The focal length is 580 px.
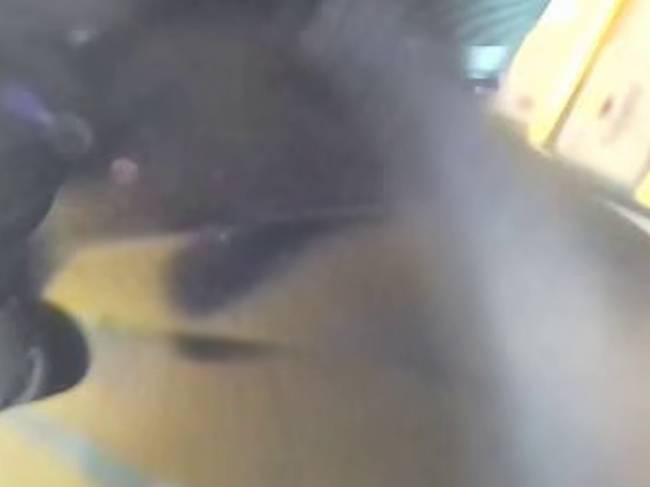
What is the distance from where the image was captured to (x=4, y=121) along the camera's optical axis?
0.174 ft

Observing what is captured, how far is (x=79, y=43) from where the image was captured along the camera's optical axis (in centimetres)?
5.8

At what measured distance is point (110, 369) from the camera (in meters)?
0.09

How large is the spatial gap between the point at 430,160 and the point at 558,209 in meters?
0.02

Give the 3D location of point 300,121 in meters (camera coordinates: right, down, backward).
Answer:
(-0.004, -0.017, -0.083)

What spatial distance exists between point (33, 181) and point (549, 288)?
6.7cm

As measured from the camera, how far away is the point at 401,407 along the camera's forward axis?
0.256 ft

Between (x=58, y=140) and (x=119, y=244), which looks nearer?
(x=58, y=140)

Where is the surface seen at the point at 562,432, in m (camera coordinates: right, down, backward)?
(0.028, 0.023, -0.072)

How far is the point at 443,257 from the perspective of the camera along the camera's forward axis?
81mm

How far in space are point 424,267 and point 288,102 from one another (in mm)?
30

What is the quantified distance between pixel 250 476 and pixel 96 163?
0.161ft

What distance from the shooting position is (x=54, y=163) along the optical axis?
0.07m

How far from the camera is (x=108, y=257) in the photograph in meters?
0.10

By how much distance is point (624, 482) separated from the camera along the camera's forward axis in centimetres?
7.0

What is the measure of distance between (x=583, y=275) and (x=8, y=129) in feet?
0.24

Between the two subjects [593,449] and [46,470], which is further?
[46,470]

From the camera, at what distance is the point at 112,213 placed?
8.5 cm

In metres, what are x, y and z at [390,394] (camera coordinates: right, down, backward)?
(0.009, 0.020, -0.079)

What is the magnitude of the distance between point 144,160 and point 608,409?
0.222 ft
